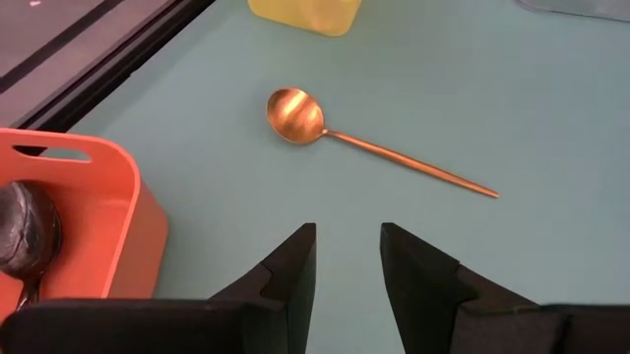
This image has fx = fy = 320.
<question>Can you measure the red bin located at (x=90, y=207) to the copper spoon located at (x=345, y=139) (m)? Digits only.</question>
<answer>0.209</answer>
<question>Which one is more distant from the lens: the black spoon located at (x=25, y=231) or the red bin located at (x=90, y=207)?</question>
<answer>red bin</answer>
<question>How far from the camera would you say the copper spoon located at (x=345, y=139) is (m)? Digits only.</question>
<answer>0.277</answer>
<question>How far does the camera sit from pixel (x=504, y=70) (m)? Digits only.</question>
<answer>0.322</answer>
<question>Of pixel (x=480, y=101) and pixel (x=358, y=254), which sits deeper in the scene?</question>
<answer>pixel (x=480, y=101)</answer>
